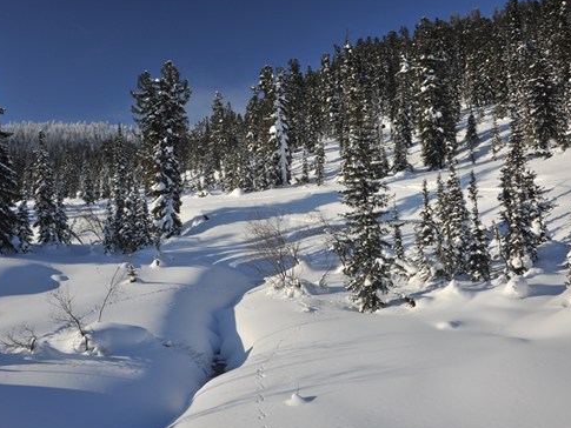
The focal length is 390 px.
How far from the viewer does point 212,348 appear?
21300mm

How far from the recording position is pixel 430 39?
54.8m

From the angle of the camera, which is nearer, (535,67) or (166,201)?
(166,201)

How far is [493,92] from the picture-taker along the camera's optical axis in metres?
74.7

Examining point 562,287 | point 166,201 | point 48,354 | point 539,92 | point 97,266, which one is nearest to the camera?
point 48,354

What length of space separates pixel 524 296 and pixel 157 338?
19.3m

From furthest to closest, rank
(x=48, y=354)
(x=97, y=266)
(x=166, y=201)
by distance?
1. (x=166, y=201)
2. (x=97, y=266)
3. (x=48, y=354)

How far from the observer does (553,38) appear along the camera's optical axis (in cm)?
6835

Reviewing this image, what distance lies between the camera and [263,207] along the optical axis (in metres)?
46.0

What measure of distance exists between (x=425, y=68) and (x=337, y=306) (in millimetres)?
43522

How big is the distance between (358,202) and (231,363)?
1112 cm

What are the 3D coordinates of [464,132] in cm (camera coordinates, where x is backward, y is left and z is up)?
(-6358, -2859, 1313)

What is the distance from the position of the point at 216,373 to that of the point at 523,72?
59.3 metres

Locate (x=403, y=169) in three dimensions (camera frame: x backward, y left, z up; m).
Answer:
(-56.10, -16.67, 6.29)

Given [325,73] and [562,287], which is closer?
[562,287]

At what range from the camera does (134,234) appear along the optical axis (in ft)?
132

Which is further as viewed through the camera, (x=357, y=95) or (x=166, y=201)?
(x=166, y=201)

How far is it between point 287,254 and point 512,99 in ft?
141

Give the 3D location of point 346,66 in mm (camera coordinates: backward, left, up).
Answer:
(-74934, -11692, 28355)

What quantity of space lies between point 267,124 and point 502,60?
140 ft

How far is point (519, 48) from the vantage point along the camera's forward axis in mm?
68182

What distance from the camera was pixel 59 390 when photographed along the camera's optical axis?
43.2 feet

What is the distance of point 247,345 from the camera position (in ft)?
66.7
